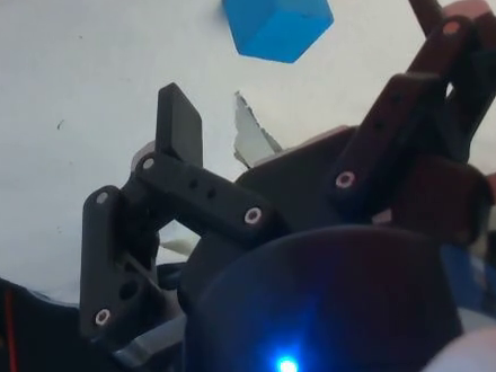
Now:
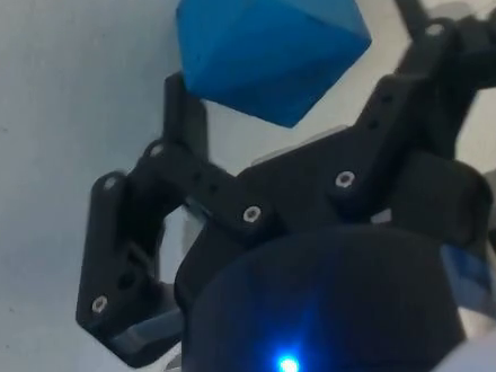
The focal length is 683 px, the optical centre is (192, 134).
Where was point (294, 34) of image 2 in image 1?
[293, 27]
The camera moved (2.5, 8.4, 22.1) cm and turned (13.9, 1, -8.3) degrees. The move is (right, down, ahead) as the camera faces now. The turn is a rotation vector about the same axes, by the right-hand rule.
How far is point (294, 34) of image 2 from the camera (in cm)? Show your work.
Same point in image 1: (293, 27)
Lens distortion: small
Corrected for the turn = (293, 27) rotated by (-13.9, -1, 8.3) degrees = (283, 208)
Disparity in y = 208 - 34 = 174 px
Pixels from centre = 208 - 134 = 74 px
Depth = (focal length × move down - pixels from centre × move ahead) / disparity = (683 × 8.4 - 74 × 22.1) / 174 = (5737.2 - 1635.4) / 174 = 4101.8 / 174 = 23.6 cm
